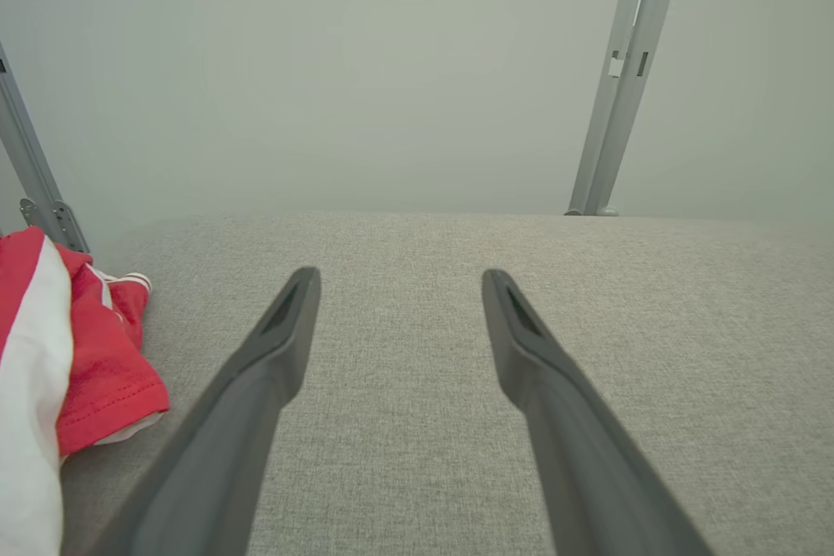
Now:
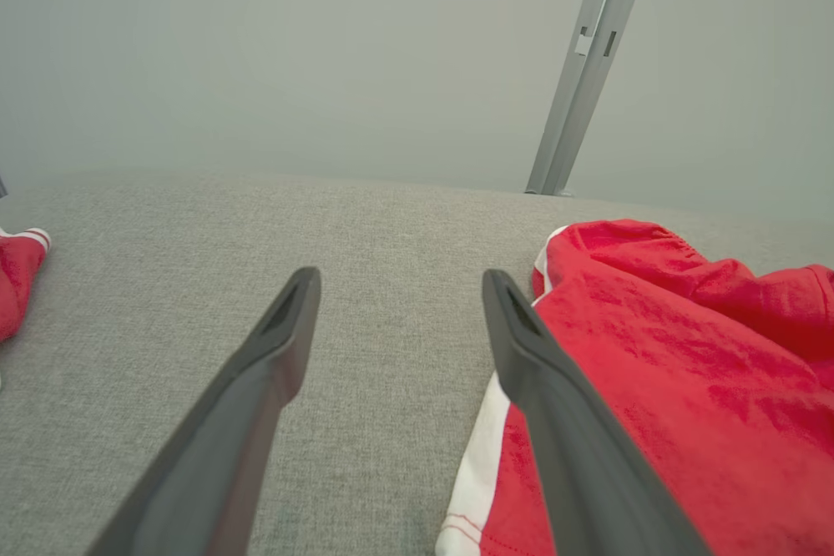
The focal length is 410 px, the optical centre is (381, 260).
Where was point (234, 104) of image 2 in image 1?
[286, 149]
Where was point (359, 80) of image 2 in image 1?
[401, 118]
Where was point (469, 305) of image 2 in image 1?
hidden
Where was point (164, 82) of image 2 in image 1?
[223, 133]
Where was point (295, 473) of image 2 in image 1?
[396, 481]
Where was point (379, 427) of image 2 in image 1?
[464, 440]
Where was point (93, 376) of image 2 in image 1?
hidden
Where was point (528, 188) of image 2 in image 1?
[569, 208]
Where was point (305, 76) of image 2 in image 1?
[350, 118]
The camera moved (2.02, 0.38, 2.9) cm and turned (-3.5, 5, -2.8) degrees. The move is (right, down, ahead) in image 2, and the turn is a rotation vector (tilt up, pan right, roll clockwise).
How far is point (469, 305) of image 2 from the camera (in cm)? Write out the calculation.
Same point in image 1: hidden, so can't triangulate
Estimated depth ≈ 25.2 cm
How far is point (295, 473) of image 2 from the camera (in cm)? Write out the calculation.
Same point in image 1: (396, 481)
Lens distortion: small
Corrected for the turn = (396, 481) rotated by (3.5, -5, 2.8) degrees = (350, 450)
Shift in x = 350 − 295 = 55 px
Pixels from centre = 350 − 381 = -31 px
Depth = (focal length × move right − pixels from centre × move ahead) / shift = (410 × 2.02 − (-31) × 2.9) / 55 = (828.2 − (-89.9)) / 55 = 918.1 / 55 = 16.7 cm
